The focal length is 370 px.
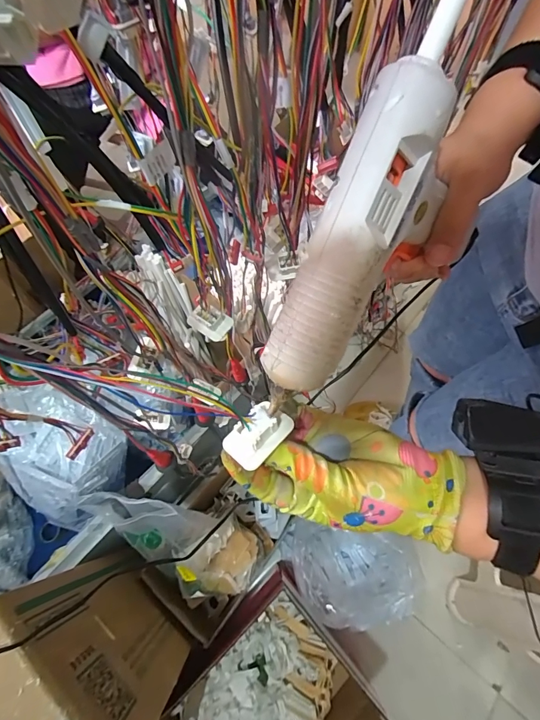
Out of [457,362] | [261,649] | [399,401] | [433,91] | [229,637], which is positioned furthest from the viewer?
[399,401]

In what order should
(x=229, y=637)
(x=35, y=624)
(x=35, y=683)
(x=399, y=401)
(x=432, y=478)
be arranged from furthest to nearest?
(x=399, y=401) → (x=229, y=637) → (x=35, y=624) → (x=35, y=683) → (x=432, y=478)

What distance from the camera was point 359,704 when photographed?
72.7 cm

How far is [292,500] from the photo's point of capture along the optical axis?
0.846 ft

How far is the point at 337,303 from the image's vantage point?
19.1 centimetres

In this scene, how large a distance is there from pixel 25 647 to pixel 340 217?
0.490 meters

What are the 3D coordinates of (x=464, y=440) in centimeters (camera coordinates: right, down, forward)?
(12.8, 5.2, 25.0)

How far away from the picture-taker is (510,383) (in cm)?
43.2

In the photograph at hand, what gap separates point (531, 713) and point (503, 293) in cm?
93.7

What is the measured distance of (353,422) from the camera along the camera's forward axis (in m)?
0.276

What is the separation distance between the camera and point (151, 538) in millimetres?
601

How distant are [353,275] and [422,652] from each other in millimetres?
1000

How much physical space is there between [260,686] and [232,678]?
0.060 metres

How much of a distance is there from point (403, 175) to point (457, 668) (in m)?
1.055

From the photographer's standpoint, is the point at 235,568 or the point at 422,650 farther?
the point at 422,650

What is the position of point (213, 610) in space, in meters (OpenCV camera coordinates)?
(-0.118, 0.518, 0.799)

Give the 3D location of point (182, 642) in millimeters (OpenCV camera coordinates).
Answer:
(-149, 474, 651)

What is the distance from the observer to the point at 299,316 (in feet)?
0.649

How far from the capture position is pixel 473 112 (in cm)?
24.6

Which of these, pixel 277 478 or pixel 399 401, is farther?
pixel 399 401

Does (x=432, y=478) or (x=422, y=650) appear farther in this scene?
(x=422, y=650)

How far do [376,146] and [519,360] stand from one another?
36.2 cm

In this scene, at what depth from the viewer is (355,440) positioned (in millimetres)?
266
